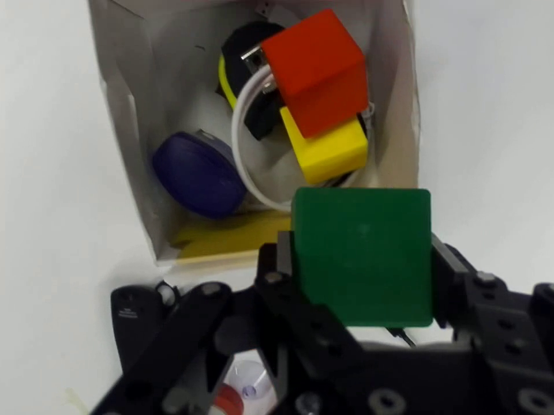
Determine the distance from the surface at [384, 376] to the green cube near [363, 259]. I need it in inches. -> 2.8
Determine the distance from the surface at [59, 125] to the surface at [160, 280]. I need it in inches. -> 6.5
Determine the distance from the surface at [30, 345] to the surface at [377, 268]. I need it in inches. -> 15.7
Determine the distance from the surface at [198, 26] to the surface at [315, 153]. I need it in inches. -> 5.6
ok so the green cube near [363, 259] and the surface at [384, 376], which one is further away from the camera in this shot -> green cube near [363, 259]
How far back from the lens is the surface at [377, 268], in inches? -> 5.8
